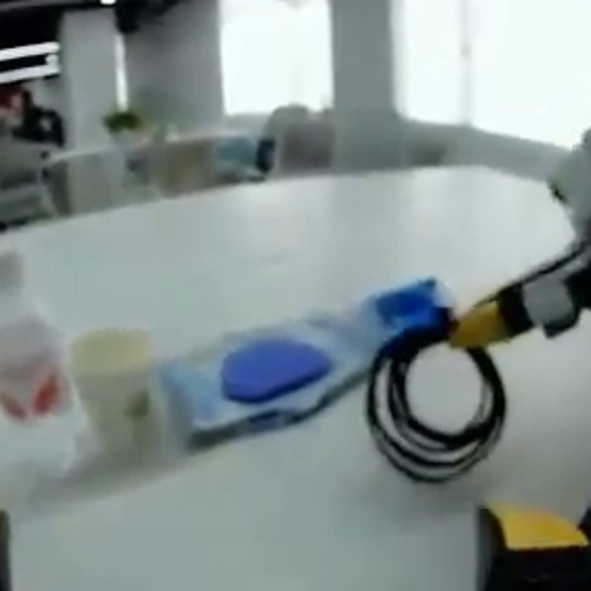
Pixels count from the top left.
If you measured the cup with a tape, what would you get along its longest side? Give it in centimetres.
Roughly 10.1 centimetres.
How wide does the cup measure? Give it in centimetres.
Something like 5.5 centimetres.
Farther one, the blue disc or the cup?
The blue disc, it's more distant.
